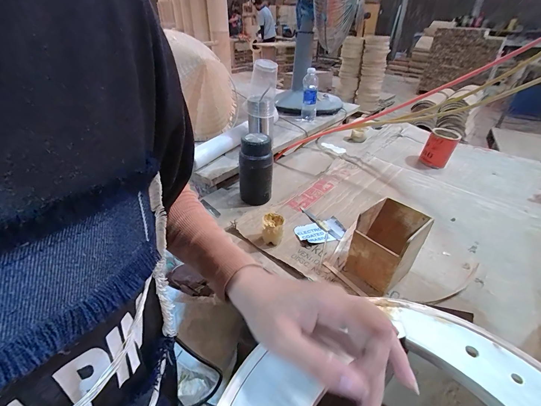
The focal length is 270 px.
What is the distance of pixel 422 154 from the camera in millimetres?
1045

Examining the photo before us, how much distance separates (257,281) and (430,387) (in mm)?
266

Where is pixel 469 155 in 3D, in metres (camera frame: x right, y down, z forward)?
(0.798, -0.191, 1.075)

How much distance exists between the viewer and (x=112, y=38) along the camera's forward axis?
146 mm

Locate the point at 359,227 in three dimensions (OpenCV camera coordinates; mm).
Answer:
(187, 52, 562)

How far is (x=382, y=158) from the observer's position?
1107mm

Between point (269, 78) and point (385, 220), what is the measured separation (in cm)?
56.0

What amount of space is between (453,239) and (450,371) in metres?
0.585

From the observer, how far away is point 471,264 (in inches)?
24.50

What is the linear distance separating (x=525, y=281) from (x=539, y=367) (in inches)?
19.27

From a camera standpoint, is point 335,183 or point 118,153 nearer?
point 118,153

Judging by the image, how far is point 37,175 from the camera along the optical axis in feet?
0.383

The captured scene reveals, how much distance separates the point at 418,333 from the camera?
0.247 meters

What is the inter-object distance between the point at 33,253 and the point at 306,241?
59.4 cm

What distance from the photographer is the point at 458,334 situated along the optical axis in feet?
0.810

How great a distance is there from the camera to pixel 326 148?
119.0 centimetres

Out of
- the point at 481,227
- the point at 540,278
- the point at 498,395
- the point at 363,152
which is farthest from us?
the point at 363,152

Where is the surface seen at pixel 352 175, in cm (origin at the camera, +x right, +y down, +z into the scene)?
(28.9, -9.9, 95.0)

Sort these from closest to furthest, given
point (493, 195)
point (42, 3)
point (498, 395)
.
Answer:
point (42, 3)
point (498, 395)
point (493, 195)

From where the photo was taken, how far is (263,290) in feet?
0.760

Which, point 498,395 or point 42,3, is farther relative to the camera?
point 498,395

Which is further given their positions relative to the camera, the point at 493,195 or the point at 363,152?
the point at 363,152

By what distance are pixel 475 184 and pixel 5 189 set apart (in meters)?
1.172
